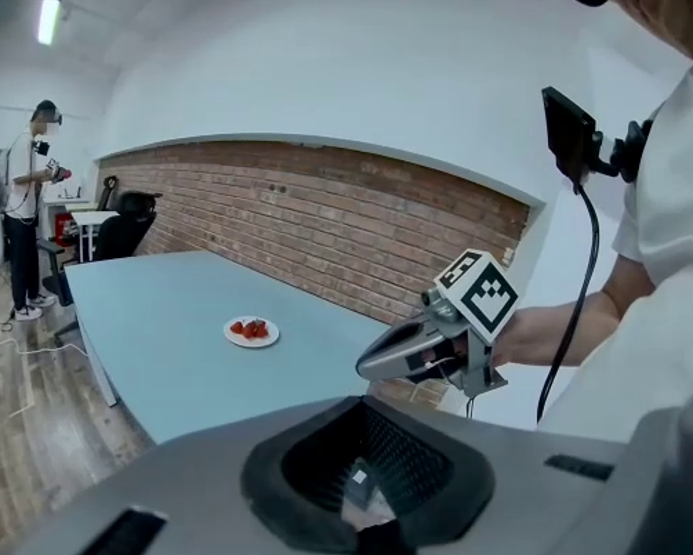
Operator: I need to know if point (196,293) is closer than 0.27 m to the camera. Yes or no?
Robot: No.
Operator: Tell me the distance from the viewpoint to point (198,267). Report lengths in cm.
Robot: Maybe 90.1 cm.
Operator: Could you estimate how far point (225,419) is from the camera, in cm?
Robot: 29.7 cm.
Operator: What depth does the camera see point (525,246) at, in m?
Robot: 0.601 m, roughly.
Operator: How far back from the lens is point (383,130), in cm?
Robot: It's roughly 66.3 cm from the lens.
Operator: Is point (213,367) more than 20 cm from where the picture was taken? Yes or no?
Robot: Yes.
